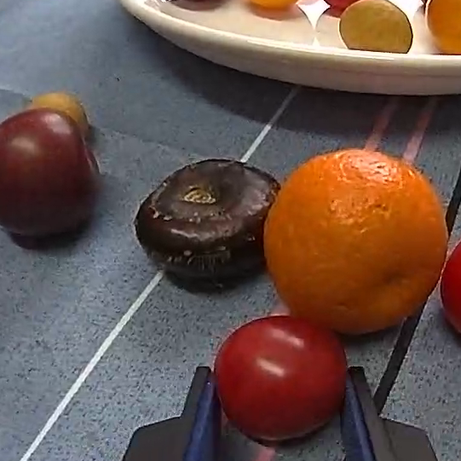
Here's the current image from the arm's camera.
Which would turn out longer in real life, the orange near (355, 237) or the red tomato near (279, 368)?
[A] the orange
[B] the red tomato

[A]

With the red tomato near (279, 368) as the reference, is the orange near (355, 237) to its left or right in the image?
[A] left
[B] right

[B]

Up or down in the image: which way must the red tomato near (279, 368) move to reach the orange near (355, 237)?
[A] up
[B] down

[A]

